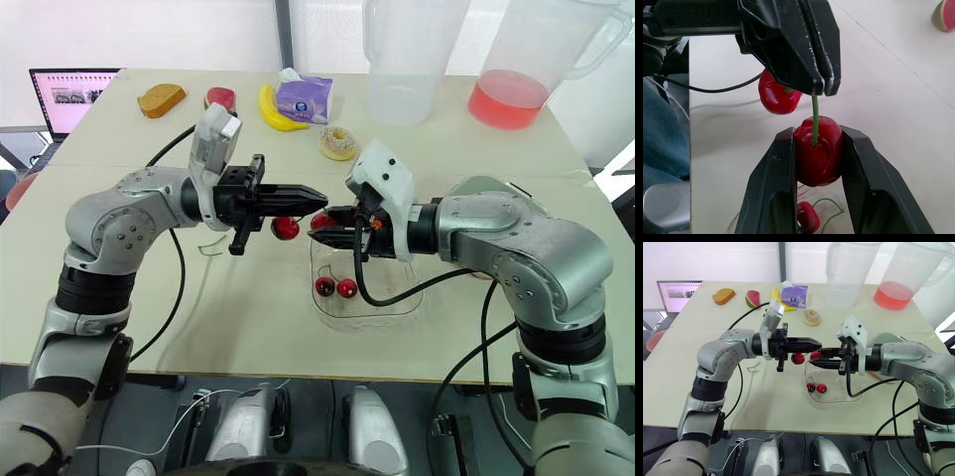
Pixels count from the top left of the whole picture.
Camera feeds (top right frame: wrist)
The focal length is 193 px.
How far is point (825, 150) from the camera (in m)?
0.076
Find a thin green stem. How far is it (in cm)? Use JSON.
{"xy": [815, 117], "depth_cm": 7.7}
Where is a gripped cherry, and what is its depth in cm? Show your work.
Pixel: (817, 155)
Edge pixels: (795, 142), (842, 139)
Size in the image = √((842 - 795)² + (142 - 139)²) = 47 px
Real size ≈ 1.9 cm
Depth = focal length · real size / size in the image = 193 · 1.9 / 47 = 7.8 cm
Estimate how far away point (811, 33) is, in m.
0.059
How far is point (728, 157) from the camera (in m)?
0.262
